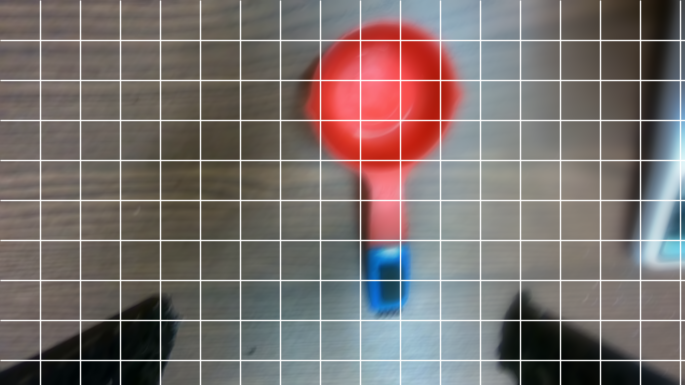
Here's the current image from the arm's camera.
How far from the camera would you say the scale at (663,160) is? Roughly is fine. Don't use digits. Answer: eighteen centimetres
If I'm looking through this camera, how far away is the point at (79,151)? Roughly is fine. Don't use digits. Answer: eighteen centimetres
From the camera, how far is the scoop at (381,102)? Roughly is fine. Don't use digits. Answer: eighteen centimetres
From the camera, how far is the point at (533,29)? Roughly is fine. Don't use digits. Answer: eighteen centimetres
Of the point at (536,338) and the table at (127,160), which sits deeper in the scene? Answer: the table at (127,160)
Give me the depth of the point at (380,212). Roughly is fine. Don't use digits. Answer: seventeen centimetres
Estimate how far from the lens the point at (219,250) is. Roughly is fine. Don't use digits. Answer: nineteen centimetres
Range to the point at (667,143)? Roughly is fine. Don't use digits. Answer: seventeen centimetres
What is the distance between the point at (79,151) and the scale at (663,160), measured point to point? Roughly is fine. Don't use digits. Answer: thirty centimetres
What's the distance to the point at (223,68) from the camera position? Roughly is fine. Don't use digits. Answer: seventeen centimetres
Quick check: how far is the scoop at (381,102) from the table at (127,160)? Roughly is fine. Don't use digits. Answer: fourteen centimetres
